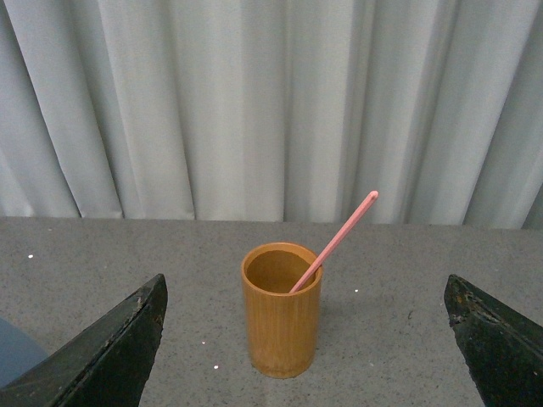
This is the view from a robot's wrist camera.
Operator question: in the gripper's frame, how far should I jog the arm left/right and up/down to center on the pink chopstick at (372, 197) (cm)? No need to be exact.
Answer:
8cm to the right, 7cm down
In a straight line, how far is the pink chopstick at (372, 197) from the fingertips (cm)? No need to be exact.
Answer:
21cm
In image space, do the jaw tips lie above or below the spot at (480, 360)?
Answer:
above
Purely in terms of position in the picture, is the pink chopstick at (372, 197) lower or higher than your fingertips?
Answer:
higher
